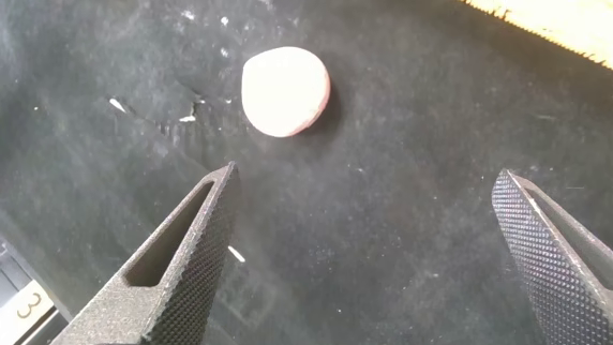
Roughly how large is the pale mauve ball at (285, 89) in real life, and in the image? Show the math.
Physical span ≈ 6.9 cm
Endpoints: (285, 47), (285, 136)
Apparent span = 136 - 47 = 89 px
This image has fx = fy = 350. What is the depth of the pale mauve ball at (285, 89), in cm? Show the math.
Distance = focal length · physical span / apparent span = 350 · 6.9 / 89 = 27.1 cm
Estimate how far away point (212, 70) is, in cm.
32.4
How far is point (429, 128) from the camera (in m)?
0.253
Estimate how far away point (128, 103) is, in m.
0.360
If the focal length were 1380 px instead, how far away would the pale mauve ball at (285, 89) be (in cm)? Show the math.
Distance = focal length · physical span / apparent span = 1380 · 6.9 / 89 = 107.0 cm
